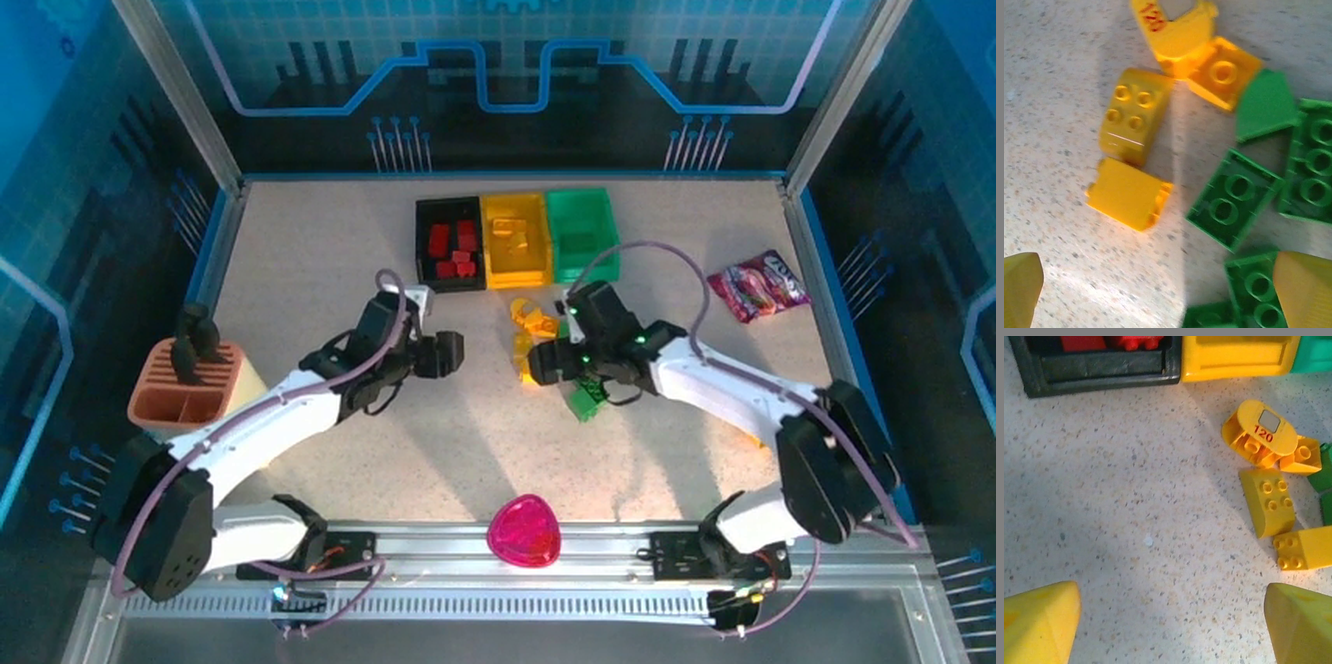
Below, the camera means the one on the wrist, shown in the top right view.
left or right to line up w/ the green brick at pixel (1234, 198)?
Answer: Right, judging by the image.
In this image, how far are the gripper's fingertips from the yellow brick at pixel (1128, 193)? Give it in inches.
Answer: 2.5 inches from the fingertips.
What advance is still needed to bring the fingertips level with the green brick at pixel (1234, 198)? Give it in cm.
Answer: It's 5.8 centimetres.
